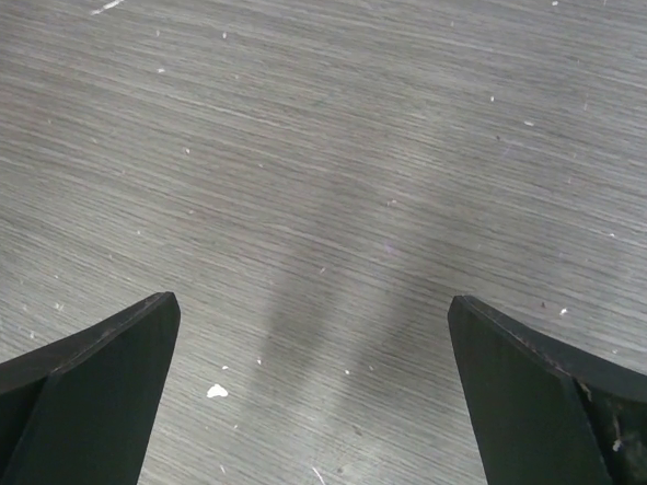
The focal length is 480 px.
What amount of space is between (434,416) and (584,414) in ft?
0.498

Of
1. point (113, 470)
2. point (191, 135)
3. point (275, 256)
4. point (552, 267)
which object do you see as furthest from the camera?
point (191, 135)

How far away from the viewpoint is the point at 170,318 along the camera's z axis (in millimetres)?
145

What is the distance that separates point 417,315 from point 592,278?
0.263 ft

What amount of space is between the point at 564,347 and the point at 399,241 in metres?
0.138

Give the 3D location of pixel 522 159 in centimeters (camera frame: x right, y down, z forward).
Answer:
(9.6, -4.0, 22.9)

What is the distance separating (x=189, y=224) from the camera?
257 millimetres

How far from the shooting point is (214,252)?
0.251m

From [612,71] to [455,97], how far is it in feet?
0.241

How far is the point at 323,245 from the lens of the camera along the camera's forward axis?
0.789ft

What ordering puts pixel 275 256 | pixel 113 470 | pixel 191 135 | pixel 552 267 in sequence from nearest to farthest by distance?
pixel 113 470 < pixel 552 267 < pixel 275 256 < pixel 191 135

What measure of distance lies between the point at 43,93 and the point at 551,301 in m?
0.311

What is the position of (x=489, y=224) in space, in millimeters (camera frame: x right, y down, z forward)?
(79, -8, 227)

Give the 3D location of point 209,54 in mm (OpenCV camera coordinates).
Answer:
(-65, -108, 271)

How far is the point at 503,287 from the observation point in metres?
0.221

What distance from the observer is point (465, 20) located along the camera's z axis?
0.804 feet

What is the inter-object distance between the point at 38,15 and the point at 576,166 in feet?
1.083

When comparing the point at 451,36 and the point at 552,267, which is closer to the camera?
the point at 552,267

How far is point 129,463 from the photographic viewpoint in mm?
114

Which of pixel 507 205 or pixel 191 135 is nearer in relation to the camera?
pixel 507 205

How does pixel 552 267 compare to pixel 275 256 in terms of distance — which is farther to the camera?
pixel 275 256

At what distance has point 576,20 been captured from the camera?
234 millimetres

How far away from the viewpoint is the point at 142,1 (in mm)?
286
